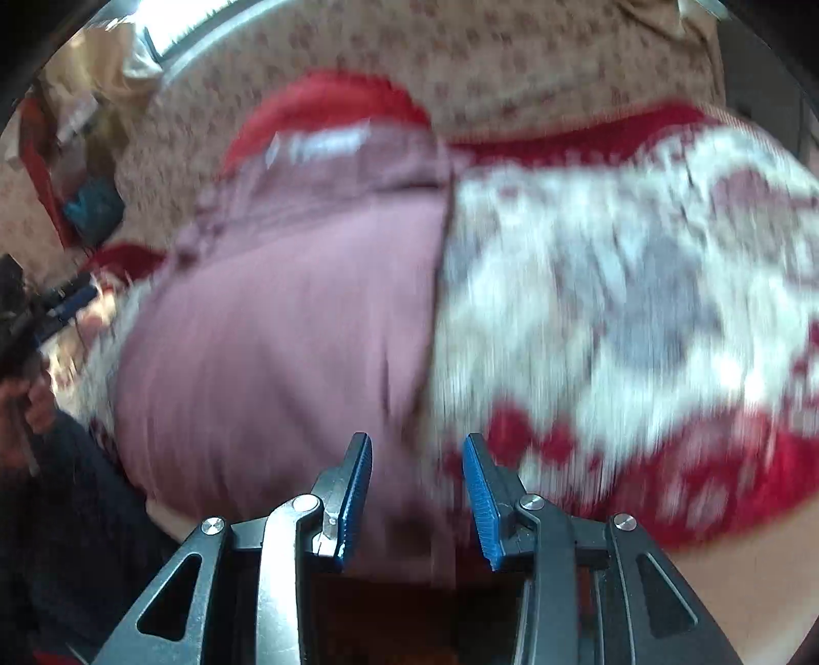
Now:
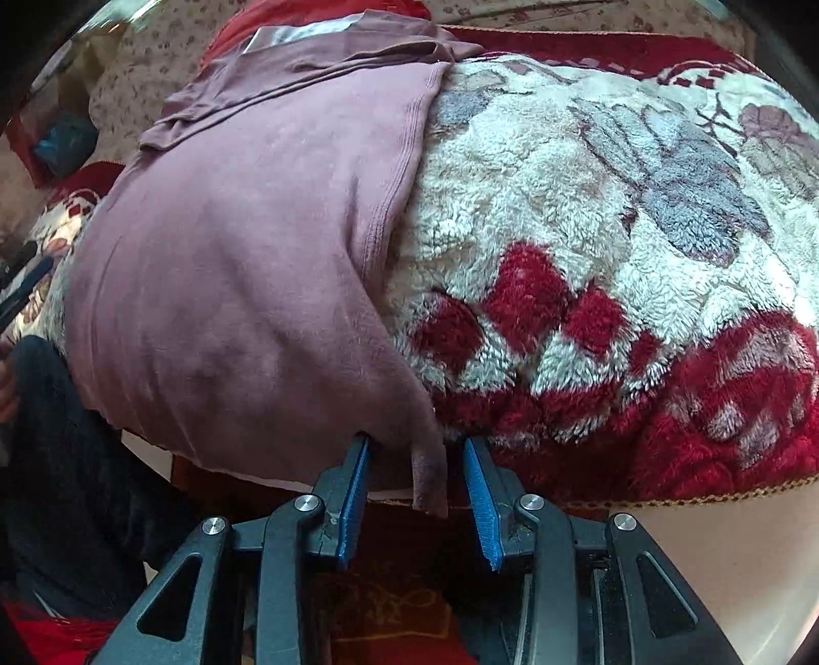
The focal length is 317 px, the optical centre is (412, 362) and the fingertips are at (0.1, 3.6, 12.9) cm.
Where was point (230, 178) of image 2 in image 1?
[276, 318]
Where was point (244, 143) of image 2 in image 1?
[282, 278]
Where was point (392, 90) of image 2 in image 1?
[403, 245]
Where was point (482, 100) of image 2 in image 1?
[478, 248]
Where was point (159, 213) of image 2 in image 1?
[211, 335]
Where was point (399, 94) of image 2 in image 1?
[409, 252]
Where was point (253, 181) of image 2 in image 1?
[298, 327]
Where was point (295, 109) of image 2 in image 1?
[321, 248]
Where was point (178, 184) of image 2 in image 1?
[225, 310]
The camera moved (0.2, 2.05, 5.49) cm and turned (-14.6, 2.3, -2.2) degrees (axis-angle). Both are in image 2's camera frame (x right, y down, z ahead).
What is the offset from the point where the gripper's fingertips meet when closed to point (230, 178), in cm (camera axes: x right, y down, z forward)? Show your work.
Match in image 1: (276, 318)
Lens distortion: too large to triangulate
Estimated depth ~ 14.2 cm
Right of the camera ~ -10.9 cm
Down from the camera ~ -11.0 cm
Offset = (right, down, depth) - fingertips = (-10.9, -11.0, 14.2) - (0.1, 3.6, 12.9) = (-11.0, -14.6, 1.3) cm
Is that point where the fingertips would close? no
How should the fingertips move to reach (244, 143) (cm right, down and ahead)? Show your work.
Match in image 1: (282, 278)
Lens distortion: too large to triangulate
Estimated depth ~ 15.7 cm
Right of the camera ~ -11.6 cm
Down from the camera ~ -15.2 cm
Offset = (right, down, depth) - fingertips = (-11.6, -15.2, 15.7) - (0.1, 3.6, 12.9) = (-11.7, -18.8, 2.8) cm
Is that point where the fingertips would close? no
